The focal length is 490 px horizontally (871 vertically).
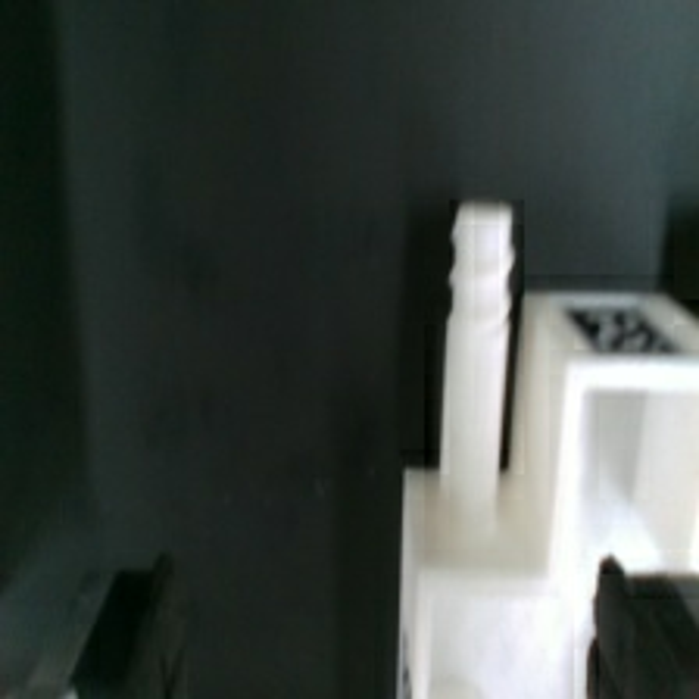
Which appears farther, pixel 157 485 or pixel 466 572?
pixel 157 485

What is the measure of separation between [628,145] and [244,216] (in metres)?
0.101

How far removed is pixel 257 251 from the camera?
0.132 meters

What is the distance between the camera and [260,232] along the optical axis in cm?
13.1

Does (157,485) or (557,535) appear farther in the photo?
(157,485)

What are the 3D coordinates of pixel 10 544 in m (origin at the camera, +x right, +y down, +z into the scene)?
(-0.102, 0.033, 0.146)

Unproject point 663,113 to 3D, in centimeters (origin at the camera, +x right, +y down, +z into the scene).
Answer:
(8.0, -3.3, 12.8)

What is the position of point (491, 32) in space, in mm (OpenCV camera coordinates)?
(34, -44, 123)

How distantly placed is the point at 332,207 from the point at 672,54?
89 mm

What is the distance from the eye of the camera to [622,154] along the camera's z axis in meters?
0.129

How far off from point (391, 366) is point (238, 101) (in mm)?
57

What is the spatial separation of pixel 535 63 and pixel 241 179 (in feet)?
0.252

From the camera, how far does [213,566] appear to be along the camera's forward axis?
0.149 meters

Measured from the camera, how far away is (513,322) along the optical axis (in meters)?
0.137

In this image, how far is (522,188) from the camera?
131mm

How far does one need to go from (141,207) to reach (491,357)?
9.2cm

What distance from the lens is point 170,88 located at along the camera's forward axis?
0.408 ft

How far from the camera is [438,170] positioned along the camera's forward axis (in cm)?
12.9

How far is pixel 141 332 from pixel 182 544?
0.125 ft

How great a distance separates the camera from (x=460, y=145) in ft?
0.421
